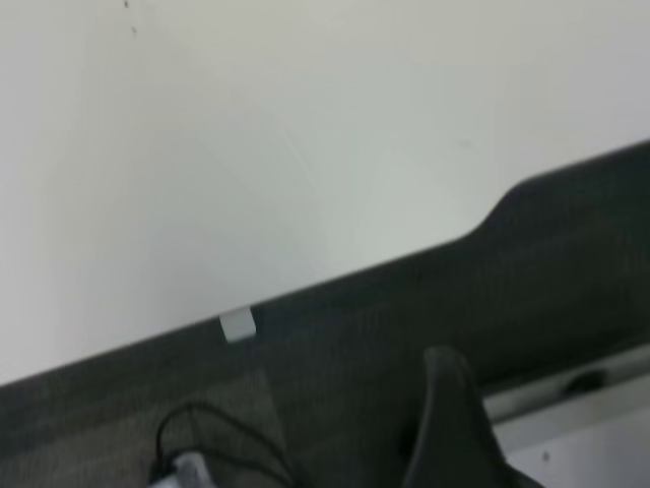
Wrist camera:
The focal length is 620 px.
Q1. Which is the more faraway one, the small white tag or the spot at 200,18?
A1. The small white tag.

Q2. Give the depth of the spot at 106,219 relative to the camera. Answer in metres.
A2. Around 0.450 m.

